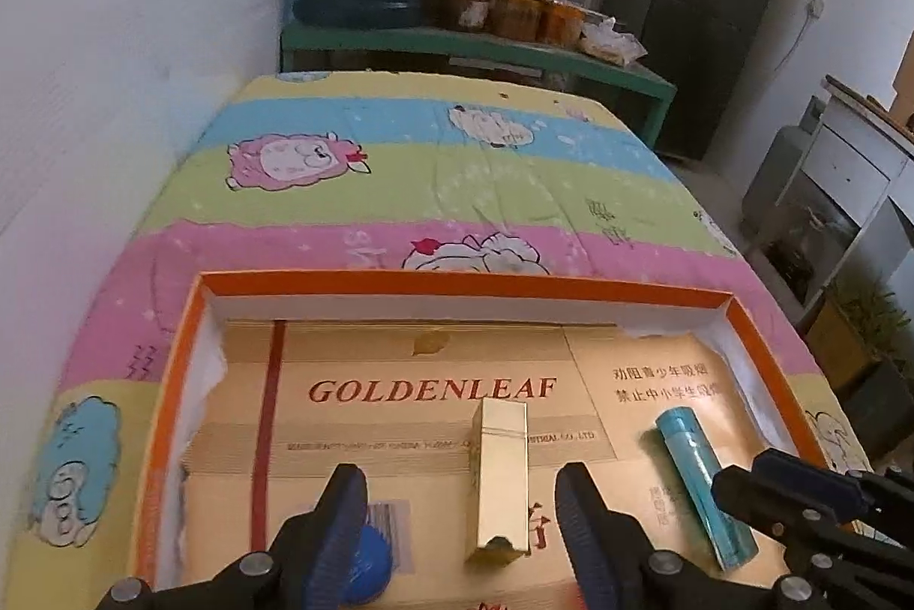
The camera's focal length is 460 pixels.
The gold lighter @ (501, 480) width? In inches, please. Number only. 0.8
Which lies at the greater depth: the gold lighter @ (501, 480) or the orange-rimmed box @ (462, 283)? orange-rimmed box
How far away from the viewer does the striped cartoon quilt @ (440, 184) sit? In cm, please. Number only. 33.2
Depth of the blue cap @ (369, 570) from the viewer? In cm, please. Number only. 13.5
